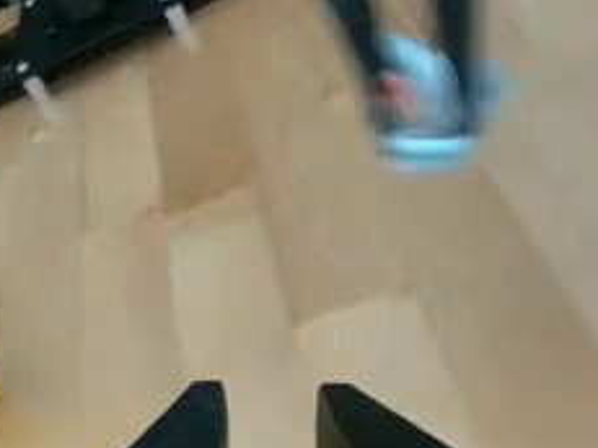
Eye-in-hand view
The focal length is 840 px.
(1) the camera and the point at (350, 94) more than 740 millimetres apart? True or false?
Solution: false
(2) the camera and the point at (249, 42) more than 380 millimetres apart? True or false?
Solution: true
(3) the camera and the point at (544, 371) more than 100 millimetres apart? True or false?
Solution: true
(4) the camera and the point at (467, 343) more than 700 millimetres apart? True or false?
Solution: false
